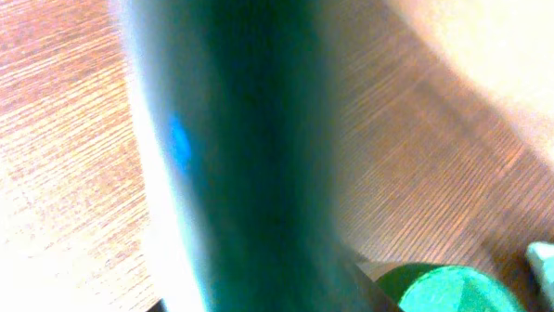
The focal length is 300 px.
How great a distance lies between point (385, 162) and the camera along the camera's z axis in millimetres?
231

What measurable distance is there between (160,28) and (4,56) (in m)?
0.10

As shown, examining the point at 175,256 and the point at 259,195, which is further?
the point at 259,195

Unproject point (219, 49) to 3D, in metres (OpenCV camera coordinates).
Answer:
(-0.046, -0.086, 0.243)

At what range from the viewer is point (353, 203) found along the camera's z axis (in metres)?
0.21

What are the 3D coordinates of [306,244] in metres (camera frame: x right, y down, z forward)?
(0.020, 0.059, 0.198)

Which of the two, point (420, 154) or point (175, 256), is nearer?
point (175, 256)

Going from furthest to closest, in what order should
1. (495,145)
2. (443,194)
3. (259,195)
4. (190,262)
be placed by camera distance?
(495,145)
(443,194)
(259,195)
(190,262)

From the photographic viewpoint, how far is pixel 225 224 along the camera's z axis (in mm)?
190

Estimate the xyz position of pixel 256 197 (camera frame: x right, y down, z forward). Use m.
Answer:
(-0.014, 0.028, 0.203)

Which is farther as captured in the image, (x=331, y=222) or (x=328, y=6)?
(x=328, y=6)

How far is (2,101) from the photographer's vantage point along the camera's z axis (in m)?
0.19

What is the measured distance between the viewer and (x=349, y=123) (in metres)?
0.24

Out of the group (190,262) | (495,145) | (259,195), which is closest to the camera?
(190,262)

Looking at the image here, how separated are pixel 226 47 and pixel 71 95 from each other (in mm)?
116

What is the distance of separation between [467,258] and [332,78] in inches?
6.71

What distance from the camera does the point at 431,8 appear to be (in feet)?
0.94

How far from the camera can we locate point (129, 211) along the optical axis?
18.1 cm

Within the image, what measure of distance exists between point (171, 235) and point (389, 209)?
5.92 inches

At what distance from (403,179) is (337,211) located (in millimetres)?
60

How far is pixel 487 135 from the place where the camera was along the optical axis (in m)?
0.26

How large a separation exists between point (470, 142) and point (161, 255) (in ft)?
0.83

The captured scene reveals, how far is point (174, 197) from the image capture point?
0.19 m
